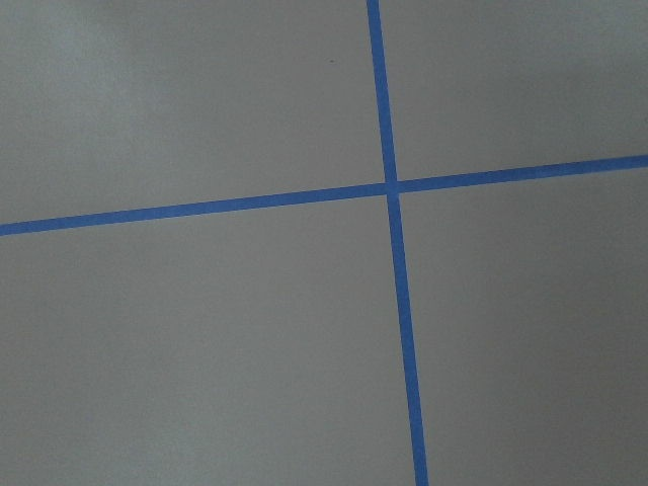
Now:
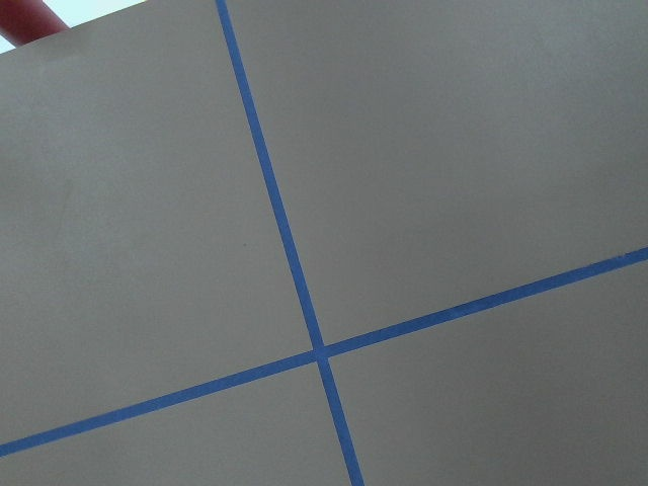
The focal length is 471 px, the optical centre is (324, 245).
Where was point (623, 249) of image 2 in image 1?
out of view
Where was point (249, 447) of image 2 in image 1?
[301, 264]
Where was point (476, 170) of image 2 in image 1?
[603, 24]
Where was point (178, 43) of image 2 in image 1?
out of view
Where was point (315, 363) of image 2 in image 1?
[384, 196]
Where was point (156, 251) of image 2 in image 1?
[236, 50]
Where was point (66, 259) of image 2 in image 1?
[138, 42]
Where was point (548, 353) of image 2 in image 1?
[630, 230]
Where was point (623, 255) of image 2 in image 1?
out of view
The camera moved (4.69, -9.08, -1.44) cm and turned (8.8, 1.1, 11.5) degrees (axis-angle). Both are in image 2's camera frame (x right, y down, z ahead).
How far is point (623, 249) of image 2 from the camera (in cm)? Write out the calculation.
Match in image 1: out of view, so can't triangulate
Depth ≈ 39.4 cm
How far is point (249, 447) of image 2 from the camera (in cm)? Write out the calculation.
Match in image 1: (301, 264)
Lens distortion: small
With the camera's turn undone = (301, 264) rotated by (-8.8, -1.1, -11.5) degrees = (303, 342)
Shift in y = 342 − 447 = -105 px
Pixels from centre = 342 − 245 = 97 px
Depth = (focal length × move down − pixels from centre × move ahead) ÷ shift = (471 × (-9.08) − 97 × (-1.44)) ÷ (-105) = (-4276.68 − (-139.68)) ÷ (-105) = -4137 ÷ (-105) = 39.4 cm
